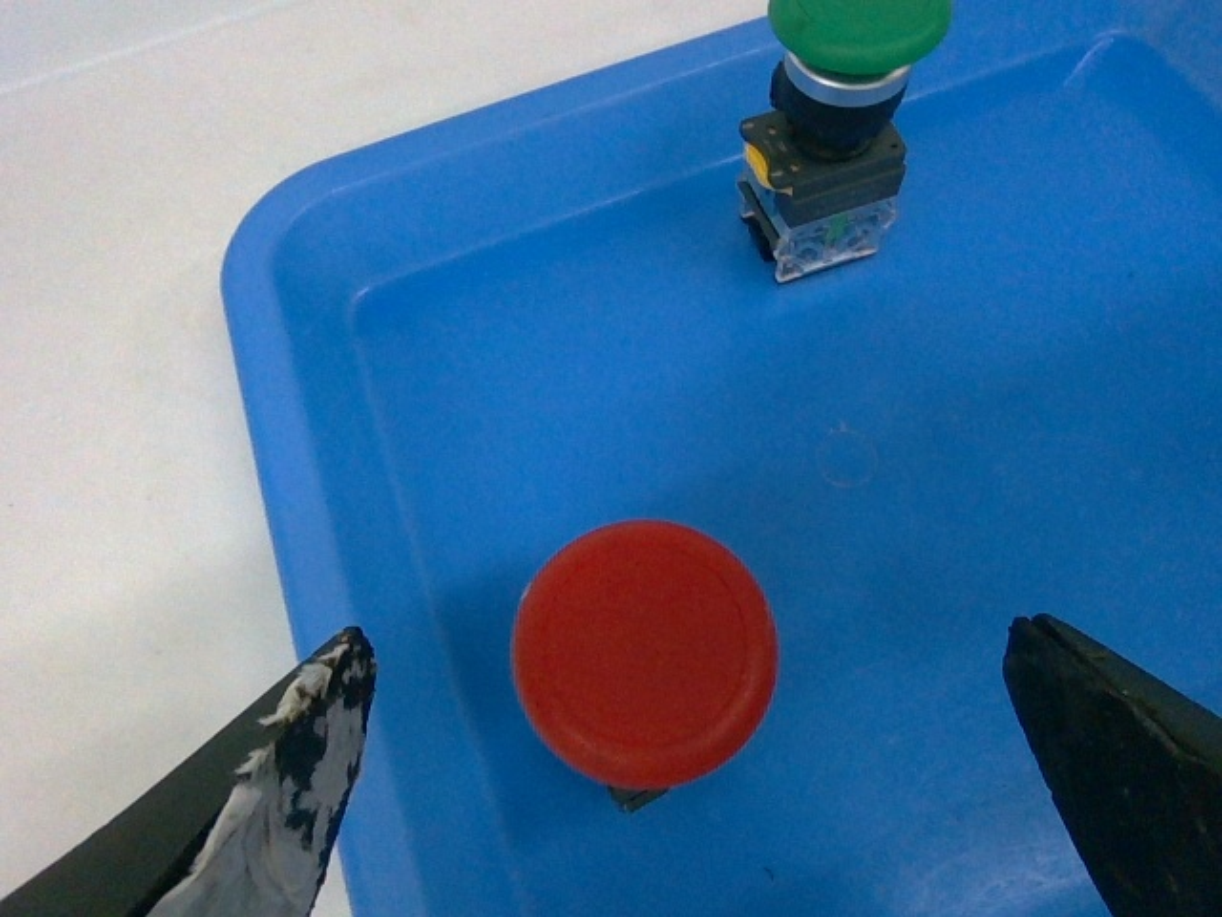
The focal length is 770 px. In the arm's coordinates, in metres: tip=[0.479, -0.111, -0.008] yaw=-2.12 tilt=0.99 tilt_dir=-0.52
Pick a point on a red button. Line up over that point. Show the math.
Red button: at (646, 654)
Spot straight below the gripper: (697, 660)
Gap right in the image: about -0.007 m
Gap up in the image: about 0.002 m
Image right, in the arm's axes = (cos(yaw), sin(yaw)) = (cos(-2.12), sin(-2.12)) = (-0.522, -0.853)
Image up, in the arm's axes = (-sin(yaw), cos(yaw)) = (0.853, -0.522)
Move = gap right * image right + gap up * image up = -0.007 * (-0.522, -0.853) + 0.002 * (0.853, -0.522) = (0.005, 0.005) m
New position = tip + move = (0.479, -0.111) + (0.005, 0.005) = (0.484, -0.106) m
Length of the move = sqrt(0.005^2 + 0.005^2) = 0.007 m
Lined up before moving (within 0.02 m)? 0.007 < 0.02, so yes
